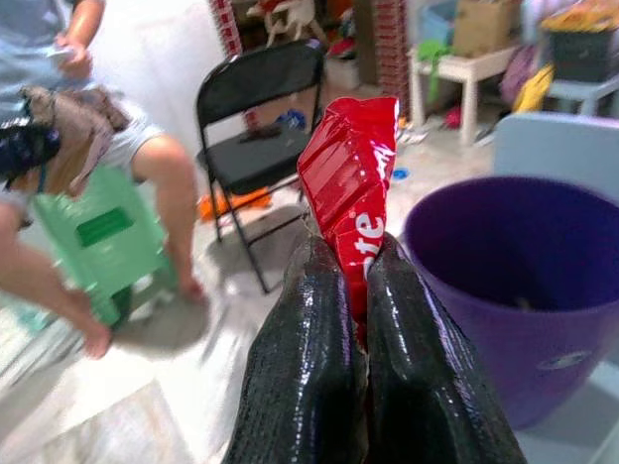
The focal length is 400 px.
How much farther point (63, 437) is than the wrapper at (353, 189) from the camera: 0.96 m.
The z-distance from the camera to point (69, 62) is 1.02 m.
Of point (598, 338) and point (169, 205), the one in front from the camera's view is point (598, 338).
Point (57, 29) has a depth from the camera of 1.05 m.
